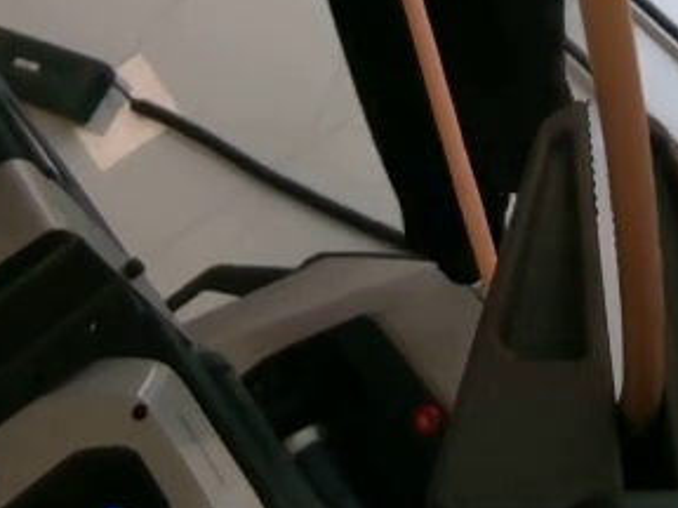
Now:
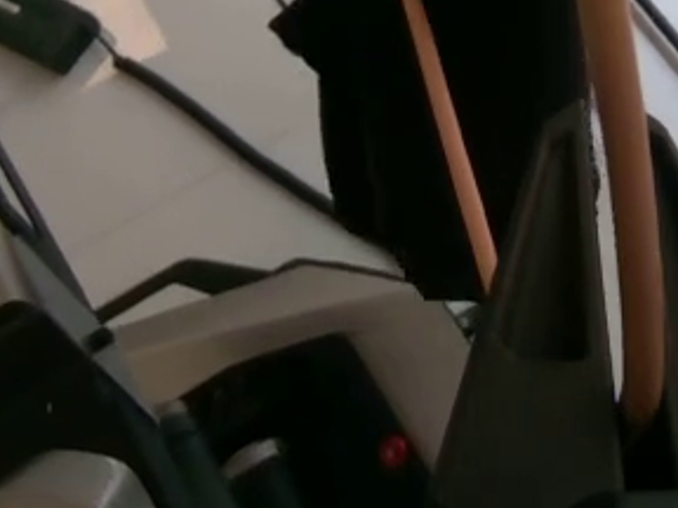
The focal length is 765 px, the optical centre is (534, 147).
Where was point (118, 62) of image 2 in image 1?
[135, 105]
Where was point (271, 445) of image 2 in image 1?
[313, 432]
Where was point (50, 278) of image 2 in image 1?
[86, 219]
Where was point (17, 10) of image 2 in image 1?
[36, 68]
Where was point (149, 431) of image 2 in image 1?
[183, 344]
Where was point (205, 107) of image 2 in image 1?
[220, 136]
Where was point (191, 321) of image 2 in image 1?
[226, 320]
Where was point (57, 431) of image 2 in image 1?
[101, 344]
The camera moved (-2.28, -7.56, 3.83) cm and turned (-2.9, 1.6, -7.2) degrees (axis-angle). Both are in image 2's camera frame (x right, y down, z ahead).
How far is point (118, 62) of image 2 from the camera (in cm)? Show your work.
Match in image 1: (135, 105)
Lens distortion: small
With the camera's turn undone = (135, 105) rotated by (2.9, -1.6, 7.2) degrees = (116, 13)
Shift in y = 13 - 62 = -49 px
Pixels from centre = 13 - 147 = -134 px
Depth = (focal length * move down - pixels from centre * move ahead) / shift = (765 * (-7.56) - (-134) * 3.83) / (-49) = (-5783.4 - (-513.22)) / (-49) = -5270.18 / (-49) = 107.6 cm
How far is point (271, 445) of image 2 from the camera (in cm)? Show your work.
Match in image 1: (313, 432)
Lens distortion: small
With the camera's turn undone = (313, 432) rotated by (2.9, -1.6, 7.2) degrees = (262, 360)
Shift in y = 360 - 445 = -85 px
Pixels from centre = 360 - 147 = 213 px
Depth = (focal length * move down - pixels from centre * move ahead) / shift = (765 * (-7.56) - 213 * 3.83) / (-85) = (-5783.4 - 815.79) / (-85) = -6599.19 / (-85) = 77.6 cm
